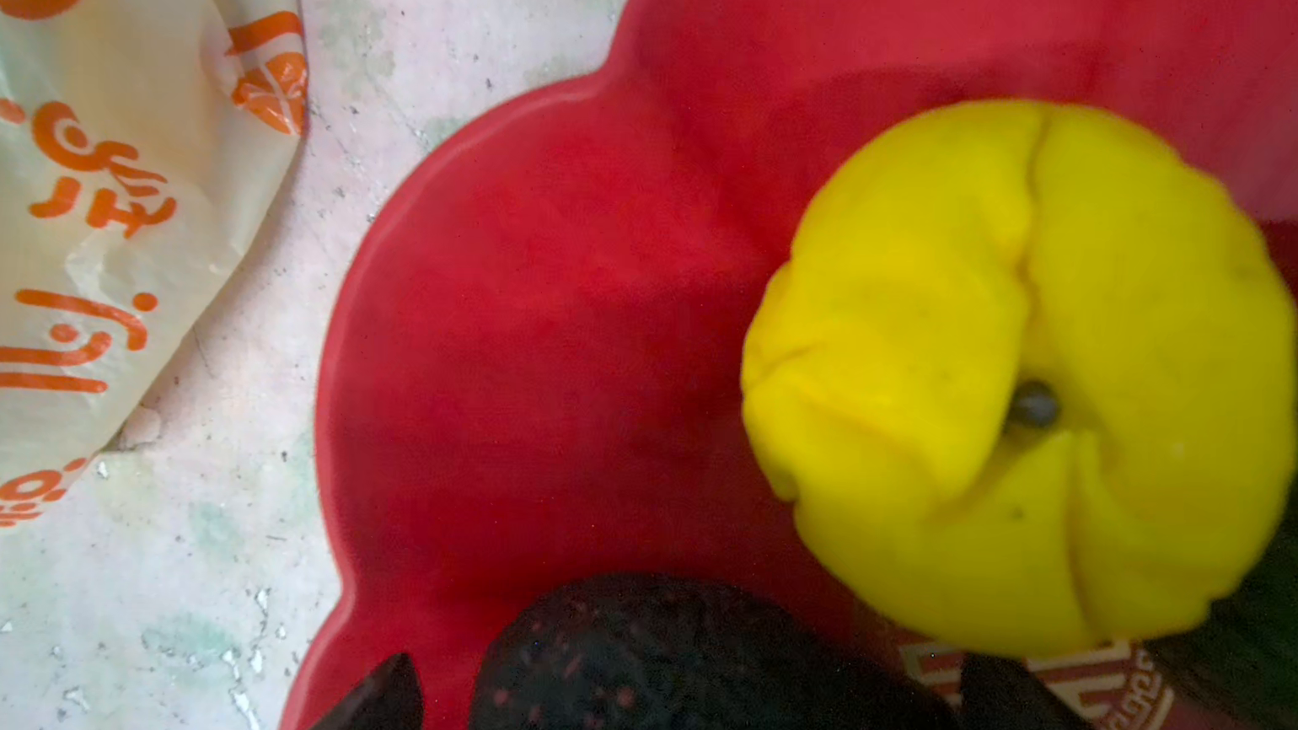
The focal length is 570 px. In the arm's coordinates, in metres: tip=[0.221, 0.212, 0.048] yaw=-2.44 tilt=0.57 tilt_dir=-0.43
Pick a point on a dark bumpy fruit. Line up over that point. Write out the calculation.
Dark bumpy fruit: pixel (702, 705)
Spot straight below the gripper: (678, 676)
Error right in the picture ≈ 0.008 m
Error up in the picture ≈ 0.003 m
Picture right, in the arm's axes = (cos(yaw), sin(yaw)) = (cos(-2.44), sin(-2.44)) = (-0.764, -0.645)
Picture up, in the arm's axes = (-sin(yaw), cos(yaw)) = (0.645, -0.764)
Move = error right × picture right + error up × picture up = 0.008 × (-0.764, -0.645) + 0.003 × (0.645, -0.764) = (-0.004, -0.007) m
Goal = tip + move = (0.221, 0.212) + (-0.004, -0.007) = (0.217, 0.205) m
Length of the move = √((-0.004)² + (-0.007)²) = 0.008 m
Lined up before moving (within 0.02 m)? 0.008 < 0.02, so yes
